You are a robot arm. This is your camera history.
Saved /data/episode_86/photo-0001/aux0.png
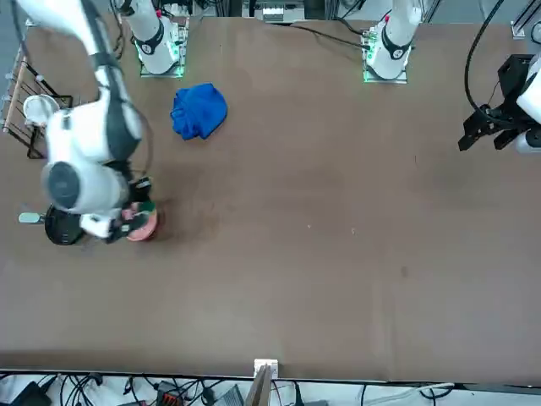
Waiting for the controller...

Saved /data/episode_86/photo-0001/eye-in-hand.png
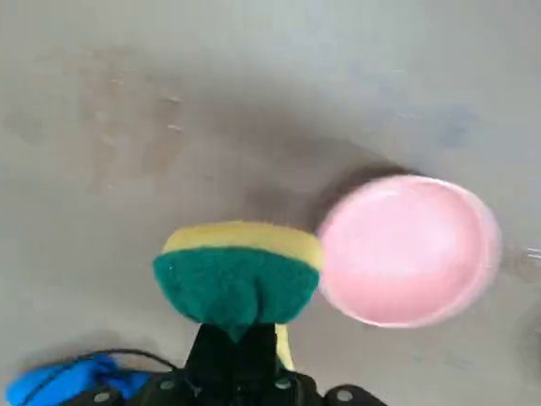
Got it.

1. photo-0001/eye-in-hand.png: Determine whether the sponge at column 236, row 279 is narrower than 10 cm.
Yes.
